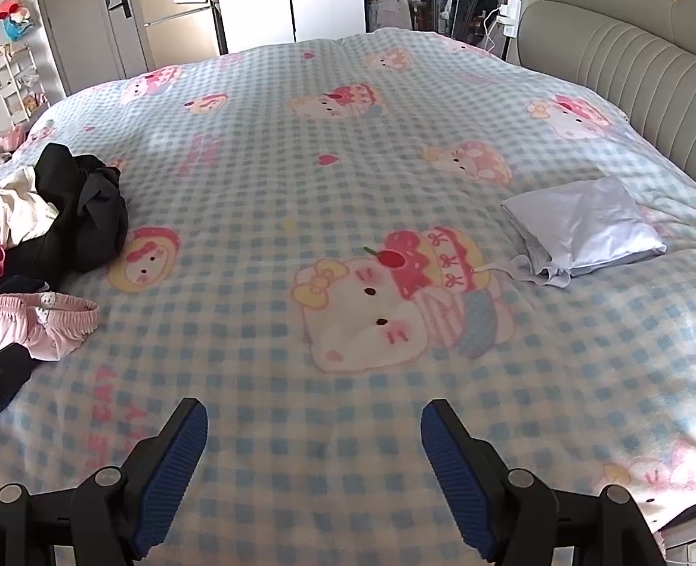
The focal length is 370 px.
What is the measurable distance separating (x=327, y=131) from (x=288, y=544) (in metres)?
0.658

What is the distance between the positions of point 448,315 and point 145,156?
660 mm

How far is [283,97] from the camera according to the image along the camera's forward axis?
787 mm

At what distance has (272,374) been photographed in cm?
30.5

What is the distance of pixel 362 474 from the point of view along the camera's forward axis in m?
0.241

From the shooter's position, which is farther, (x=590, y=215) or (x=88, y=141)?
(x=88, y=141)

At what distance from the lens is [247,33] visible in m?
1.676

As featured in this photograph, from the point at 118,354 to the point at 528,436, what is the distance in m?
0.383

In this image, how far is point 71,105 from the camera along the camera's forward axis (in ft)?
3.190

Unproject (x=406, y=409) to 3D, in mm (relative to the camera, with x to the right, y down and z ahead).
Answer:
(47, 98, 274)

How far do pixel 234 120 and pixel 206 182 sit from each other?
25.4 cm

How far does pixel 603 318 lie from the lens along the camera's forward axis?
0.312 metres

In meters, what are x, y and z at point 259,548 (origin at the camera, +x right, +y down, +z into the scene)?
(-0.059, 0.190, 0.206)

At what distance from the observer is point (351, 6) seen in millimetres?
1587

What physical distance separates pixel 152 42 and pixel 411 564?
2.562m

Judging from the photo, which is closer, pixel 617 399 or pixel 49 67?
pixel 617 399

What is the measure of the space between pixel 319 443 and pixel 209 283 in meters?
0.220

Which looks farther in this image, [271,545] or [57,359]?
[57,359]

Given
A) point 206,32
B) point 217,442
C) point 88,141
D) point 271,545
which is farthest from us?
point 206,32

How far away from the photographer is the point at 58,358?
293mm

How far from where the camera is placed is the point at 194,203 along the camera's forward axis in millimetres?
507

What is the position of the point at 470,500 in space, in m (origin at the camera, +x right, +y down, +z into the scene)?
(0.031, 0.051, 0.074)

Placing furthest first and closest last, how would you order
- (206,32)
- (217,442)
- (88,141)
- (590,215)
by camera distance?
(206,32), (88,141), (590,215), (217,442)
